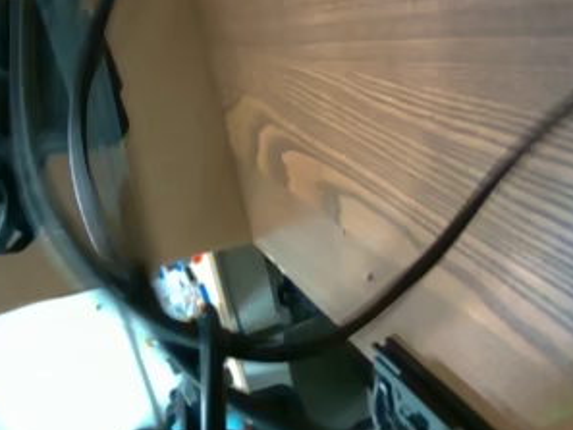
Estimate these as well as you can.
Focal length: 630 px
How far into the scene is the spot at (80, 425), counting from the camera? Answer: 104.6 in
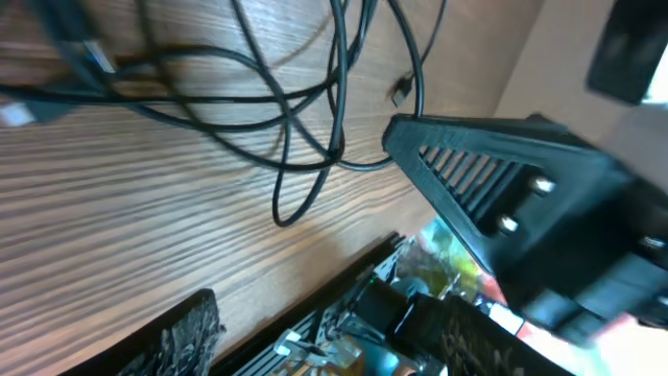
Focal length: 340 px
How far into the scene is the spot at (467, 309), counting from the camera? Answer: 3.2 in
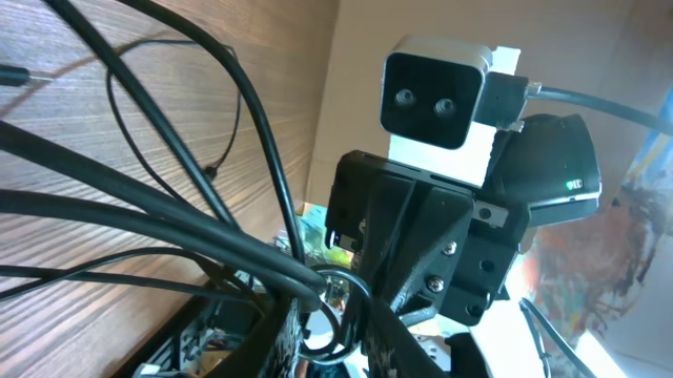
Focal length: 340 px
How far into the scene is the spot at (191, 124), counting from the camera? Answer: 14.6 in
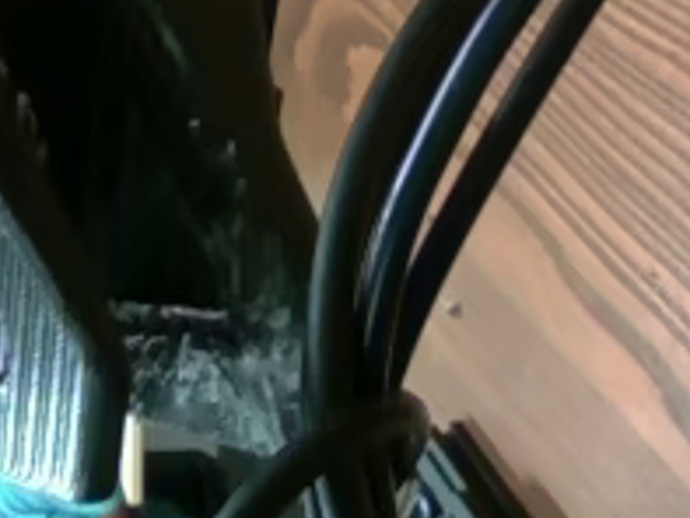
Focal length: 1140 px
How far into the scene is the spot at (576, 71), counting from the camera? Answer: 17.3 in
